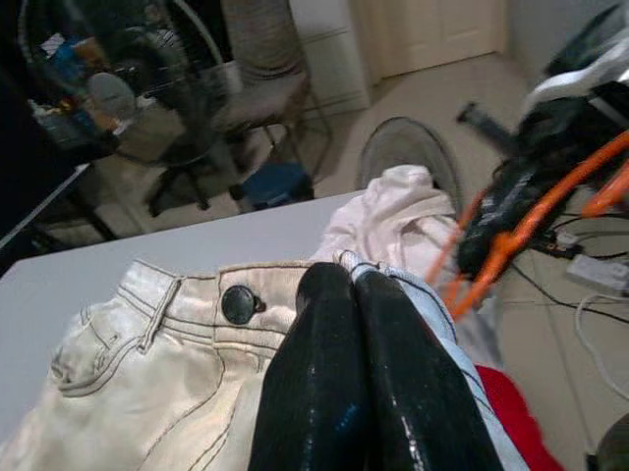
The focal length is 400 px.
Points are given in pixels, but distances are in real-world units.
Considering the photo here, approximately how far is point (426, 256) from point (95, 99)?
76.1 cm

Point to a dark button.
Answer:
(240, 305)

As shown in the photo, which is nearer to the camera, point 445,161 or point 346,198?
point 346,198

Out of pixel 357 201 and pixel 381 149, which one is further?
pixel 381 149

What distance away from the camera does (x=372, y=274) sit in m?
0.09

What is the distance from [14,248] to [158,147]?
0.36 meters

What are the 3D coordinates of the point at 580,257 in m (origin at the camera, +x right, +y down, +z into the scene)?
(0.750, 0.062, 1.137)

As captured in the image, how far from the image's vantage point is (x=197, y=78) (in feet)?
2.86

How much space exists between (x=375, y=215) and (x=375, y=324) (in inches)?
14.92

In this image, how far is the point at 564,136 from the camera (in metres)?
0.19

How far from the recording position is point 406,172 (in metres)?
0.47

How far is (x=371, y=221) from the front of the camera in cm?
43.8

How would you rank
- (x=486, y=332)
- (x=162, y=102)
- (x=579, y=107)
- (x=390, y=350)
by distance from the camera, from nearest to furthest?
(x=390, y=350)
(x=579, y=107)
(x=486, y=332)
(x=162, y=102)

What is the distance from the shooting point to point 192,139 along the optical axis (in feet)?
3.10

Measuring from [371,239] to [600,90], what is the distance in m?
0.27

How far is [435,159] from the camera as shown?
1005mm

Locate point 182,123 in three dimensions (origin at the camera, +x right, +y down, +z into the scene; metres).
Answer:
(-0.317, -0.262, 0.917)

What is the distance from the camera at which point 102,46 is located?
0.83m
